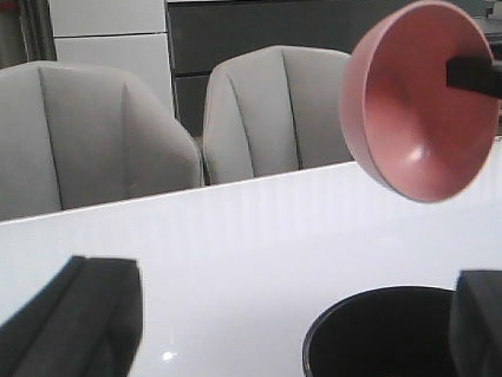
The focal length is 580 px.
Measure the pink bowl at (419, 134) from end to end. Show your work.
Physical span ~ 13.4 cm
Endpoints: (404, 9), (433, 199)
Apparent span = sqrt((433 - 404)**2 + (199 - 9)**2) = 192 px
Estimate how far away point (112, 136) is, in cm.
111.8
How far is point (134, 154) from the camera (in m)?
1.114
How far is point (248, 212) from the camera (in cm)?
82.8
